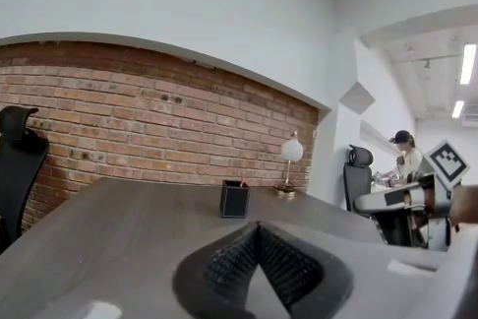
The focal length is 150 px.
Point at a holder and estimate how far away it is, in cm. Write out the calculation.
Pixel: (233, 197)
Edge pixels: (220, 197), (248, 201)
Size in pixels = √((248 − 220)² + (201 − 197)²) = 28 px
True size ≈ 10.0 cm
Depth = focal length × true size ÷ size in pixels = 150 × 10.0 ÷ 28 = 53.6 cm
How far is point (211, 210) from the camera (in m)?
0.529
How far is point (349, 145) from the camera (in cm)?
106.3
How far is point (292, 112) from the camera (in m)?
1.069
